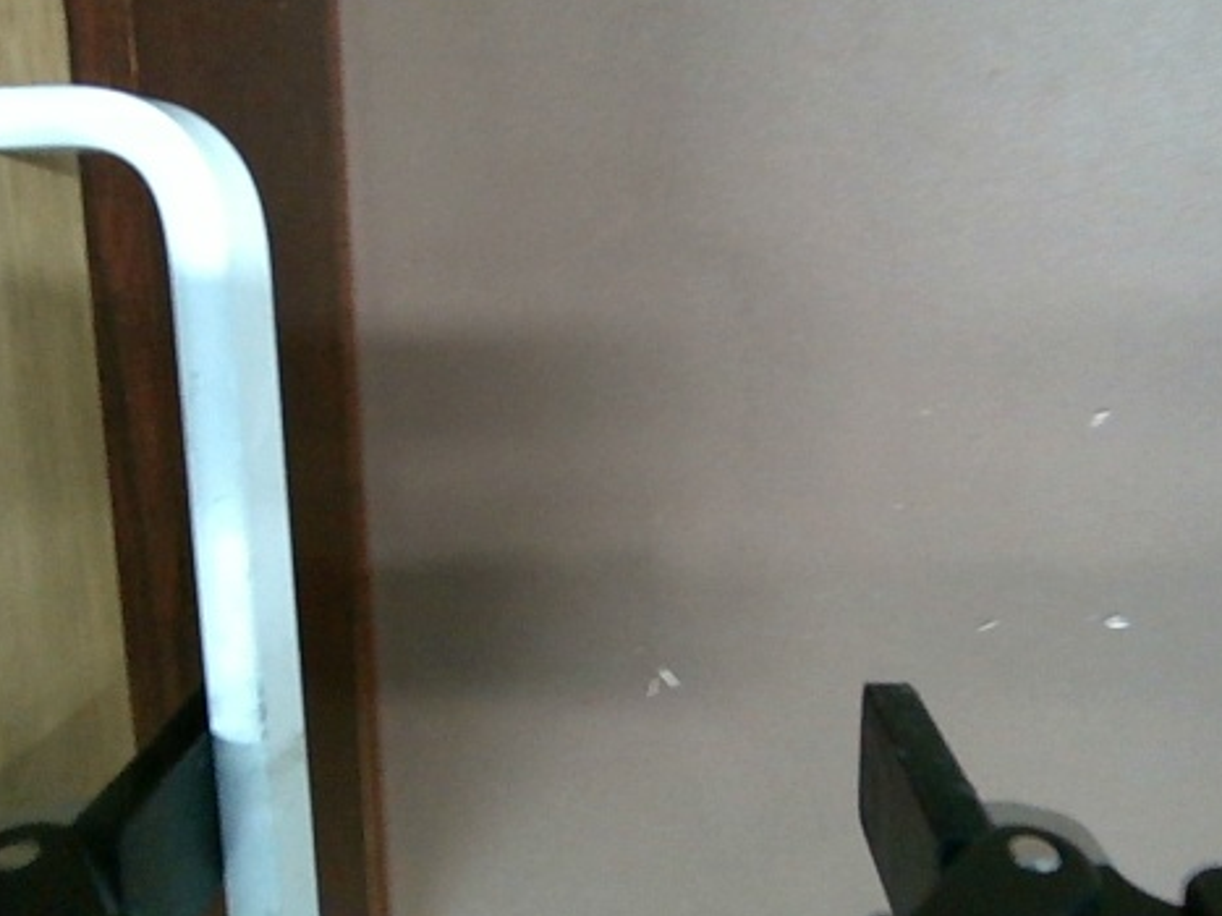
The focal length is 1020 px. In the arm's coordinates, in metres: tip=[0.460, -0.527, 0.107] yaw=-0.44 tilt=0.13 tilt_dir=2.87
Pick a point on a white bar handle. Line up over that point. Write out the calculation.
White bar handle: at (194, 174)
Going straight down, the gripper lands at: (644, 534)
Gap right in the picture ≈ -0.037 m
Gap up in the picture ≈ 0.089 m
Picture right, in the arm's axes = (cos(yaw), sin(yaw)) = (cos(-0.44), sin(-0.44)) = (0.905, -0.426)
Picture up, in the arm's axes = (-sin(yaw), cos(yaw)) = (0.426, 0.905)
Move = gap right × picture right + gap up × picture up = -0.037 × (0.905, -0.426) + 0.089 × (0.426, 0.905) = (0.004, 0.096) m
New position = tip + move = (0.460, -0.527) + (0.004, 0.096) = (0.464, -0.431) m
Distance to move = √(0.004² + 0.096²) = 0.096 m
Lined up already (within 0.02 m)? 0.096 ≥ 0.02, so no
